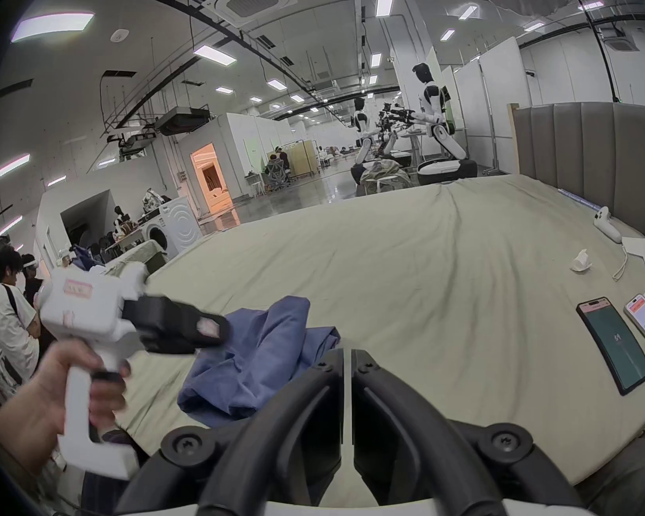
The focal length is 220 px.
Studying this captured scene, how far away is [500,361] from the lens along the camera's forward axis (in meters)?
0.19

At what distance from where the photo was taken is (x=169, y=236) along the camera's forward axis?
94.52 inches

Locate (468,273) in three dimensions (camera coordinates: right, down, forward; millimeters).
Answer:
(260, 28, 345)

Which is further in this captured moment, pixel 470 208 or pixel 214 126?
pixel 214 126

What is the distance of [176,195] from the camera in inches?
249.77

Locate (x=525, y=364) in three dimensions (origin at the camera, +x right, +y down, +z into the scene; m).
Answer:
(0.230, 0.125, 0.166)

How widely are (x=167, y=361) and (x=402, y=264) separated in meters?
0.54

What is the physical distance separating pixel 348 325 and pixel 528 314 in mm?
276

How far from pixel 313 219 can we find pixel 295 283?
49.0cm

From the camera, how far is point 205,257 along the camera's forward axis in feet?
3.04

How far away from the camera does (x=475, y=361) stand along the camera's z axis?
8.07 inches

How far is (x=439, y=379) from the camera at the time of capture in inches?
8.10

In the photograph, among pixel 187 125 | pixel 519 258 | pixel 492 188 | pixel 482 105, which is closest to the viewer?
pixel 519 258

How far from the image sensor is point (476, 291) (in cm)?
30.1

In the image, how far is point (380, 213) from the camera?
76.0cm

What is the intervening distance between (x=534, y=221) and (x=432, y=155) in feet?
17.09

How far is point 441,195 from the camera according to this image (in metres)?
0.78

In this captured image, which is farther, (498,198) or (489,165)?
(489,165)

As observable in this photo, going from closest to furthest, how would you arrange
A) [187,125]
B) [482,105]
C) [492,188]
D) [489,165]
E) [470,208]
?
[470,208]
[492,188]
[482,105]
[489,165]
[187,125]

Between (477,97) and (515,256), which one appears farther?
(477,97)

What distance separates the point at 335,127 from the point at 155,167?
20.478 feet

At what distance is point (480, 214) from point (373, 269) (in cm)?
38.5

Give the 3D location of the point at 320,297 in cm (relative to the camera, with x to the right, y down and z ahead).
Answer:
(-0.4, 7.5, 41.9)
